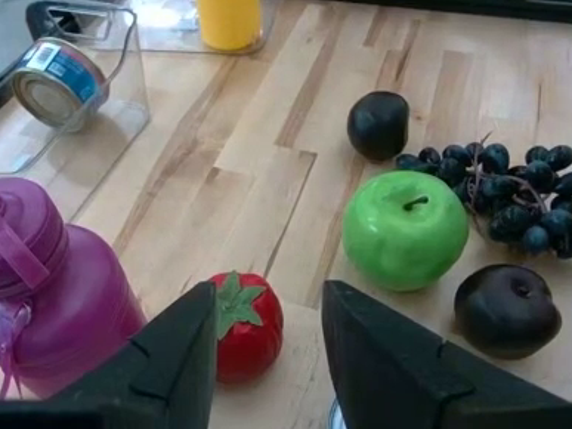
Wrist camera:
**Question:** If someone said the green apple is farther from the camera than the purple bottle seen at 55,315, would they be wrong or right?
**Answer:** right

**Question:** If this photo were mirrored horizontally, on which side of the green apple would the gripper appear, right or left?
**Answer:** right

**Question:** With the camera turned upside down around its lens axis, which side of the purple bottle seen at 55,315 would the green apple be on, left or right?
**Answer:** left

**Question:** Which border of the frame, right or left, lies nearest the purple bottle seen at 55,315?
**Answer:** left

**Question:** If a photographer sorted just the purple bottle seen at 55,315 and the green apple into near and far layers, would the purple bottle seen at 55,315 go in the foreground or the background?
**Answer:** the foreground

